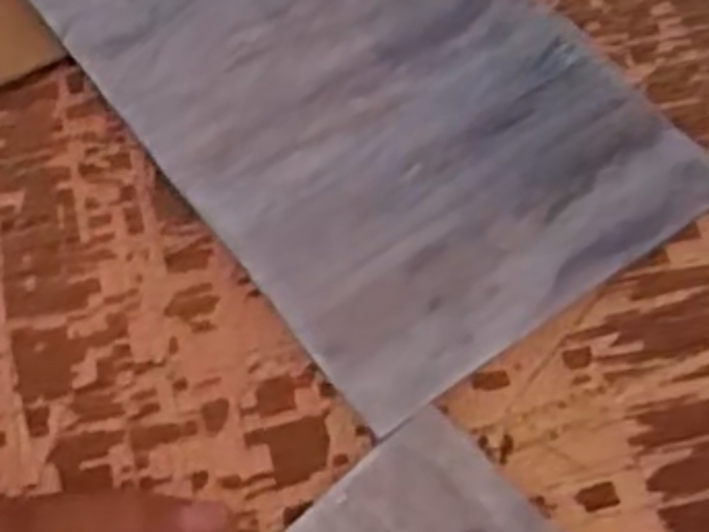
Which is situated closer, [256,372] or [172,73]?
[256,372]

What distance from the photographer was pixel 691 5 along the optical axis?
0.307m

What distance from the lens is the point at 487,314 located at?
25.4 centimetres

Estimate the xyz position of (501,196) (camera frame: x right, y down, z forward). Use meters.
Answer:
(0.034, -0.016, 0.267)

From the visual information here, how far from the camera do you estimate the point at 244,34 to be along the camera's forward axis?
28.3 cm

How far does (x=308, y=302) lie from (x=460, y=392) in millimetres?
38

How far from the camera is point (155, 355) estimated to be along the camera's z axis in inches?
9.78

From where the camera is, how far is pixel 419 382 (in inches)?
9.65

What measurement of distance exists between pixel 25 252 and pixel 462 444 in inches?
4.21

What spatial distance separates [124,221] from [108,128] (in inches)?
1.06

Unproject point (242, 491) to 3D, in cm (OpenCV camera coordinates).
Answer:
(-2.3, 4.6, 23.5)

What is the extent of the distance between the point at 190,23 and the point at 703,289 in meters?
0.138

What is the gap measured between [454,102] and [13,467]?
131 mm

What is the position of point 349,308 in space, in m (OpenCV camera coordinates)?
(-0.001, 0.009, 0.251)

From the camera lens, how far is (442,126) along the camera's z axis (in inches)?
10.76

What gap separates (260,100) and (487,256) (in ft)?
0.215

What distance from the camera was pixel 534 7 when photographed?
0.978 ft

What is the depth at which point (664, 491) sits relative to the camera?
23.9 centimetres

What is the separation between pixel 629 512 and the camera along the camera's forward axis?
237mm
